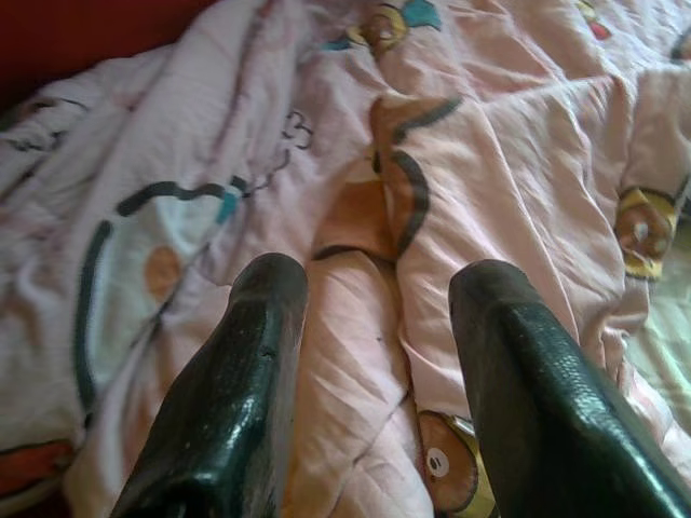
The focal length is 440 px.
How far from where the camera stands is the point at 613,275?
292 millimetres

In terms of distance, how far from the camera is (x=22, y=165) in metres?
0.264

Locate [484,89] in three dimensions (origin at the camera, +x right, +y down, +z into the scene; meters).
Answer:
(0.139, -0.171, 0.437)

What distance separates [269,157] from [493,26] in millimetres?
320

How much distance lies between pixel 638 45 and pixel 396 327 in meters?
0.496

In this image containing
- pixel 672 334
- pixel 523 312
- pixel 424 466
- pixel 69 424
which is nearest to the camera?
pixel 523 312

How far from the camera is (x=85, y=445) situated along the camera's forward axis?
0.845 ft

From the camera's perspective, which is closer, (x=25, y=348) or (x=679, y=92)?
(x=25, y=348)

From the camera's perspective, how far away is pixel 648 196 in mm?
308

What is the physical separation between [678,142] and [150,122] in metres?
0.369

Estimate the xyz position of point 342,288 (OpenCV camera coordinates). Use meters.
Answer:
(-0.003, 0.019, 0.270)

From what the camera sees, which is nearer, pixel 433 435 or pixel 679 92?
pixel 433 435

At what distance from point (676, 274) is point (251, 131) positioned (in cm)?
36.7

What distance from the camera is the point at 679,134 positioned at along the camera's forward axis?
11.93 inches

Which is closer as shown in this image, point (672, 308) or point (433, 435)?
point (433, 435)

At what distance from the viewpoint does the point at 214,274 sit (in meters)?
0.307

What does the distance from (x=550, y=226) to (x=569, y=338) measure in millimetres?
251

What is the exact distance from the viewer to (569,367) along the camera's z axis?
0.060 meters

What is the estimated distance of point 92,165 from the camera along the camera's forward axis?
0.277 metres

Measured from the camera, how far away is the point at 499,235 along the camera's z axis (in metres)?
0.271

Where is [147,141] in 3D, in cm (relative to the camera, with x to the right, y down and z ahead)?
(-13.4, -7.8, 29.0)

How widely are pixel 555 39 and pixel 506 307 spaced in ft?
1.709

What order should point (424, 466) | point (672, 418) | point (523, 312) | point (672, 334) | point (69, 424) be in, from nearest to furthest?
point (523, 312), point (424, 466), point (69, 424), point (672, 418), point (672, 334)
